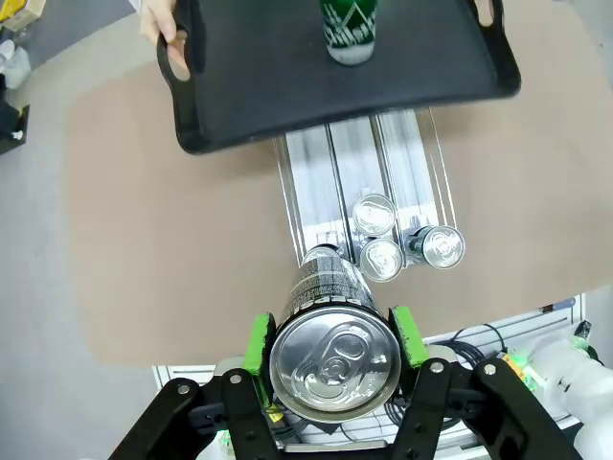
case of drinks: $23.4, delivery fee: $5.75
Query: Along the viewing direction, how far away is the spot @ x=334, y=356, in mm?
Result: about 128 millimetres
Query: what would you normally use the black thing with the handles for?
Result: carrying food and drinks
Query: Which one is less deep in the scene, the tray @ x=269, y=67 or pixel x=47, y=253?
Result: the tray @ x=269, y=67
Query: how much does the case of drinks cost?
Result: $23.4
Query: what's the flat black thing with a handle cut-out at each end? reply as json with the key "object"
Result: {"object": "tray"}
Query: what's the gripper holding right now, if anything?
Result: a drink can
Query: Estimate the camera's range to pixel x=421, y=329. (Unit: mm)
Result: about 531 millimetres
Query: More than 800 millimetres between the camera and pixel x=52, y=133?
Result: yes
